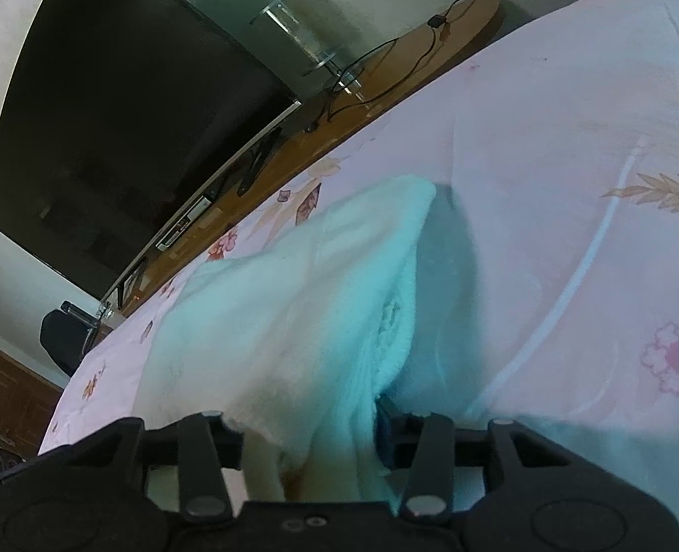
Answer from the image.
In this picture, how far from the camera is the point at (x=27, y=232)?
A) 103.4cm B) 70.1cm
A) 103.4cm
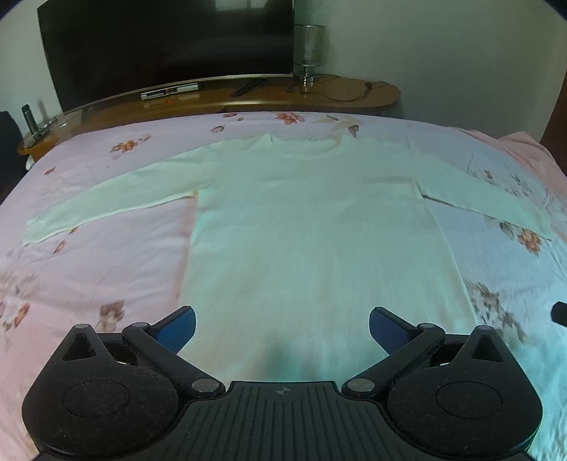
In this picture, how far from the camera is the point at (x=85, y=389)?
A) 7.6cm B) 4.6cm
B) 4.6cm
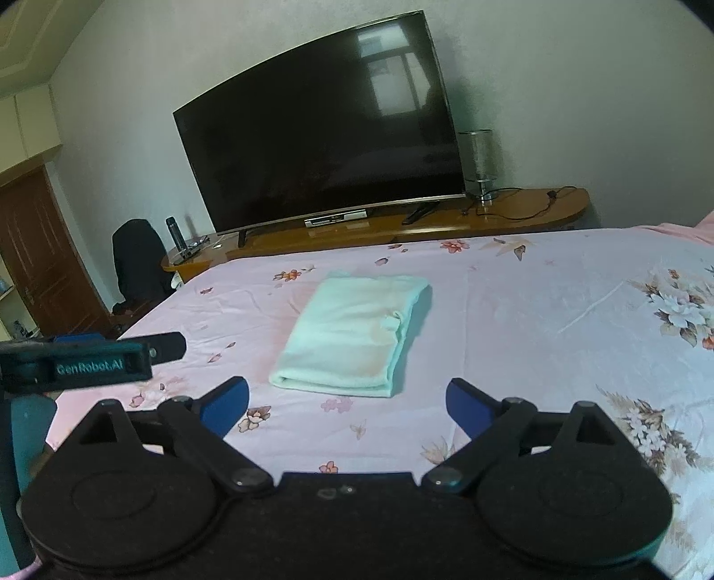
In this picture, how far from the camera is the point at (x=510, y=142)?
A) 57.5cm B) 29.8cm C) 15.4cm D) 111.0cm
D) 111.0cm
